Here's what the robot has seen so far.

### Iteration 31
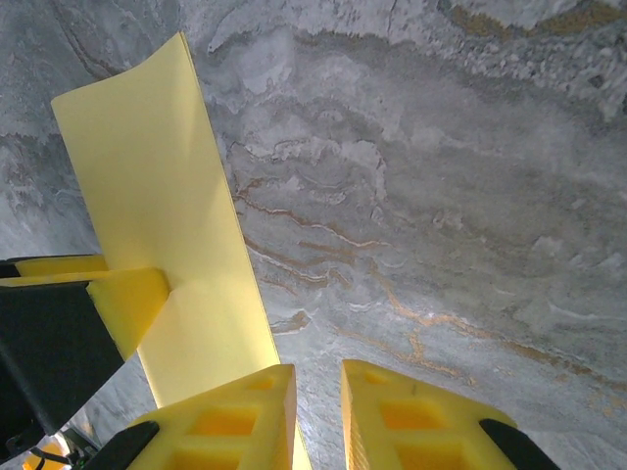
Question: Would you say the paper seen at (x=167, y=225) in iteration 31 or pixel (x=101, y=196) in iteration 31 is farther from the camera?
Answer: pixel (x=101, y=196) in iteration 31

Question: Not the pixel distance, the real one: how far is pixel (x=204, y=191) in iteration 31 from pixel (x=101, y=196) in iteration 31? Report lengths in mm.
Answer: around 89 millimeters


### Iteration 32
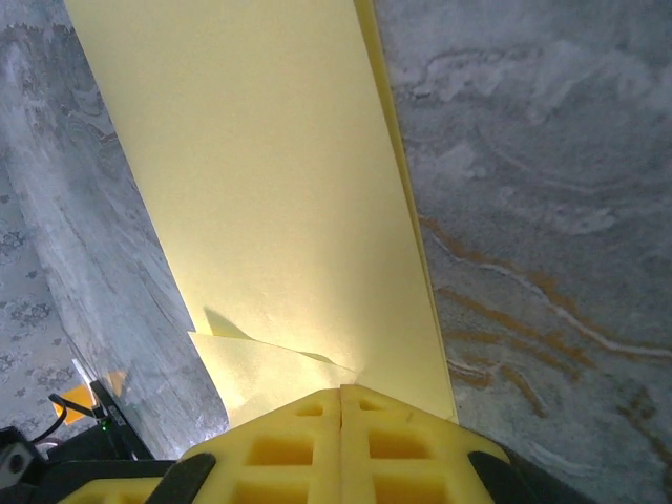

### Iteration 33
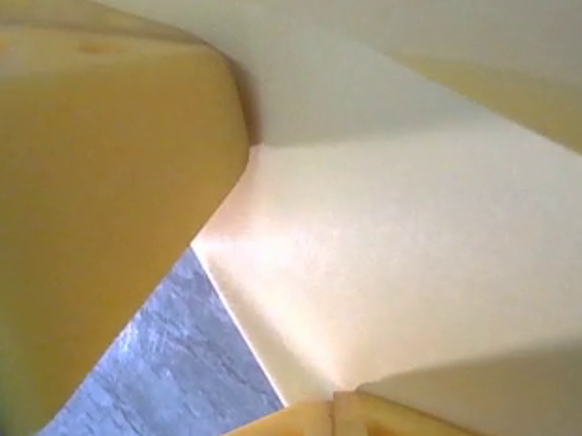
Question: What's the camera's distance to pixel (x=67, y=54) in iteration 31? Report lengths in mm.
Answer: around 195 millimeters

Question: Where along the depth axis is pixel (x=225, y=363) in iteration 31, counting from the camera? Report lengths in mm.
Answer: around 187 millimeters


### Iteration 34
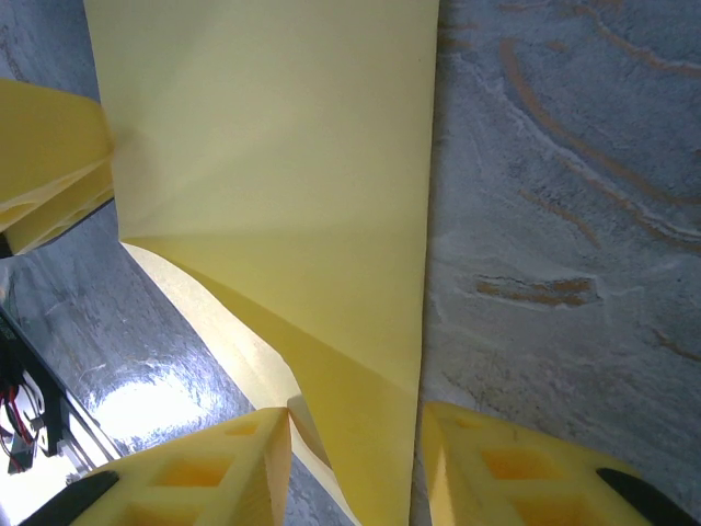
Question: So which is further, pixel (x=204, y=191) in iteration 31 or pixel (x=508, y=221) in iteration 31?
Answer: pixel (x=204, y=191) in iteration 31

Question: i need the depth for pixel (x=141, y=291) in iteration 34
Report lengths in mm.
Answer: around 199 millimeters


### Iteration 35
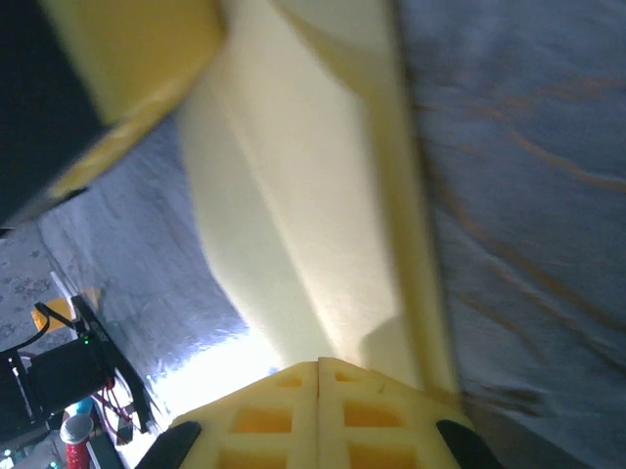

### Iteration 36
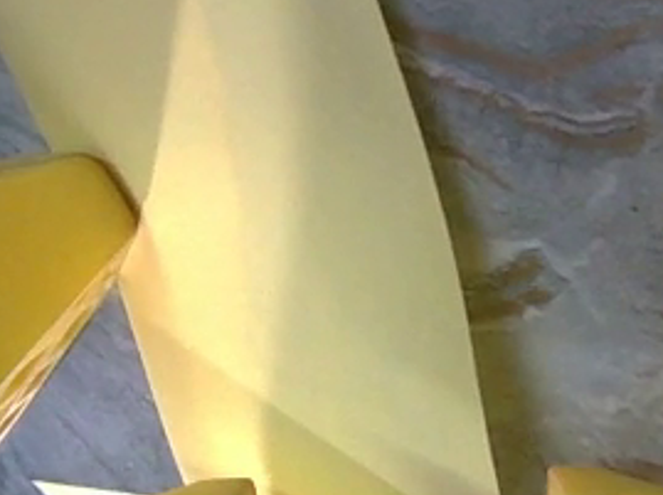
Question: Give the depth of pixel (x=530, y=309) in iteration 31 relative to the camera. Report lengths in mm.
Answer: around 90 millimeters

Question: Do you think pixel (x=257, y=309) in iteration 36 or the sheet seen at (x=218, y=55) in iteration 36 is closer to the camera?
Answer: the sheet seen at (x=218, y=55) in iteration 36

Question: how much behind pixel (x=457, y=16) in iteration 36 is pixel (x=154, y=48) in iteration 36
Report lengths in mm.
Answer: around 41 millimeters

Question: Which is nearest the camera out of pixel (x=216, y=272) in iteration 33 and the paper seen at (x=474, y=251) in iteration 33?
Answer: the paper seen at (x=474, y=251) in iteration 33

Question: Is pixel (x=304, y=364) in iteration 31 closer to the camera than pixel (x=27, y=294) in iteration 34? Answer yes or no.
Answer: yes

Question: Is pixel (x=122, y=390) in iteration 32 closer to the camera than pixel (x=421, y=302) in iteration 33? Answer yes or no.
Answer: no

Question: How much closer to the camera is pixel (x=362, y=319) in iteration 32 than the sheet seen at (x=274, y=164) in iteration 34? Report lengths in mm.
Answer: 30 millimeters

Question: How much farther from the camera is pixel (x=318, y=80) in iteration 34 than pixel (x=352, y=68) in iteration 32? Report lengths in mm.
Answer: 37 millimeters

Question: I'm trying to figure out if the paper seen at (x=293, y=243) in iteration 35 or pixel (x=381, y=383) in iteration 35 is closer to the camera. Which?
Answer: pixel (x=381, y=383) in iteration 35

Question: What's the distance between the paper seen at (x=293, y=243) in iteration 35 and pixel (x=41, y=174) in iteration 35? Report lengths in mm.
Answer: around 60 millimeters

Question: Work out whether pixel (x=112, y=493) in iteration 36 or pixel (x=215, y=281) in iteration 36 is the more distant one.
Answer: pixel (x=112, y=493) in iteration 36

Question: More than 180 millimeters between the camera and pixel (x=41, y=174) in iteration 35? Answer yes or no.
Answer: no

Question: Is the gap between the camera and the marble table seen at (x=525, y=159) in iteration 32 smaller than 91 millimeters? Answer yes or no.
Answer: yes

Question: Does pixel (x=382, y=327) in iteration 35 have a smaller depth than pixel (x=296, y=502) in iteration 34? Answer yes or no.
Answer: yes

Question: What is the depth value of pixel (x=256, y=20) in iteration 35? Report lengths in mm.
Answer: around 88 millimeters

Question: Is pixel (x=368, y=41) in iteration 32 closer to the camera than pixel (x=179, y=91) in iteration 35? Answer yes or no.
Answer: yes

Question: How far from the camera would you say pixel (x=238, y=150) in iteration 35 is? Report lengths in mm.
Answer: around 111 millimeters

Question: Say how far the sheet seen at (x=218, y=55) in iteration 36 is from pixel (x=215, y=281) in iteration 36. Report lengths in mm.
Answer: around 38 millimeters

